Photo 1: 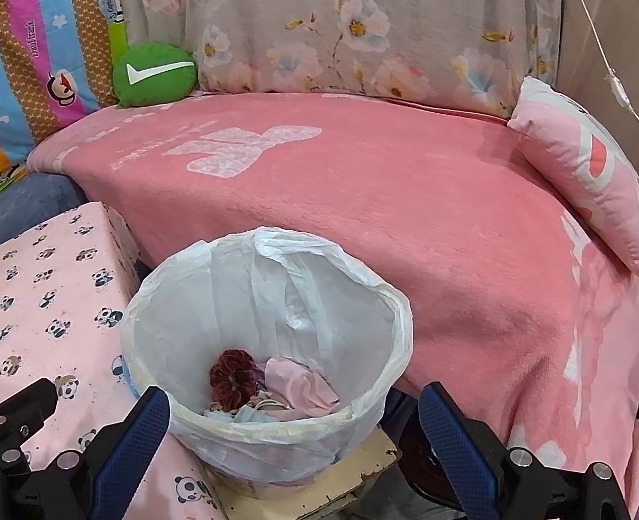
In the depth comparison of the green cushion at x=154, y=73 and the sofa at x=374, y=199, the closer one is the sofa.
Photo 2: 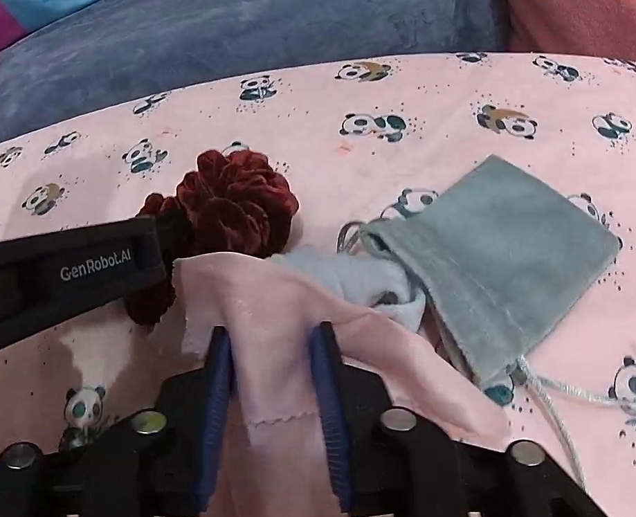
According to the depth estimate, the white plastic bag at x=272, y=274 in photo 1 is 38 centimeters from the camera.
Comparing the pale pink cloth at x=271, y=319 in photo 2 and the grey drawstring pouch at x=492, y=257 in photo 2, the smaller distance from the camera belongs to the pale pink cloth.
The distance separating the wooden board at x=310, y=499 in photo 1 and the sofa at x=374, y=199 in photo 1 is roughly 39 centimeters.
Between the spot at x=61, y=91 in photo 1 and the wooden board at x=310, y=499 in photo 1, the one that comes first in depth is the wooden board at x=310, y=499 in photo 1.
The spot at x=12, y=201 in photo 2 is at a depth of 25 centimeters.
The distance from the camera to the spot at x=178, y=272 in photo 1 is 32 centimeters.
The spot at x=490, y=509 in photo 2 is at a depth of 7 centimeters.
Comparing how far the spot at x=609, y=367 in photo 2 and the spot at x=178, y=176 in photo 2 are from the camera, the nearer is the spot at x=609, y=367 in photo 2.
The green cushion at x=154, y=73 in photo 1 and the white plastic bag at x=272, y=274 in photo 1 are 115 centimeters apart.
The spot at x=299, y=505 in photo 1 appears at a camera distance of 35 centimeters.
